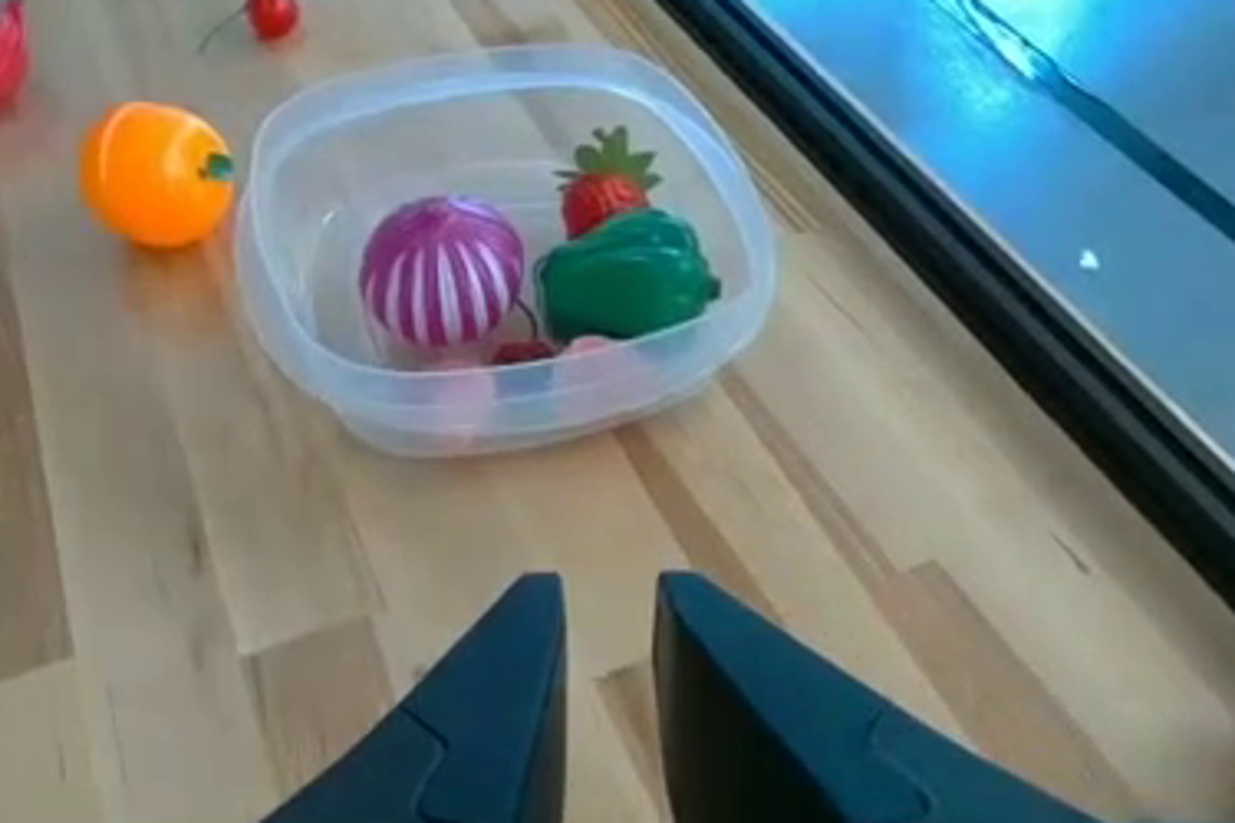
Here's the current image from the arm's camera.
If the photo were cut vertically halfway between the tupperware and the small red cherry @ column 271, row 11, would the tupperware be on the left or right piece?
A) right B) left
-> A) right
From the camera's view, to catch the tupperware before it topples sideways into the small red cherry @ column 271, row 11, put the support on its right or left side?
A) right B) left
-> B) left
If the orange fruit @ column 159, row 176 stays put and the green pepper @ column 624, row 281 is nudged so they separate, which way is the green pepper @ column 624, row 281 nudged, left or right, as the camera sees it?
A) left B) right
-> B) right
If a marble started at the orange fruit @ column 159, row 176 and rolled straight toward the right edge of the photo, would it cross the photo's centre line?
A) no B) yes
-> B) yes
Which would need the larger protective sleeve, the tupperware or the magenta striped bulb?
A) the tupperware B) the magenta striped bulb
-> A) the tupperware
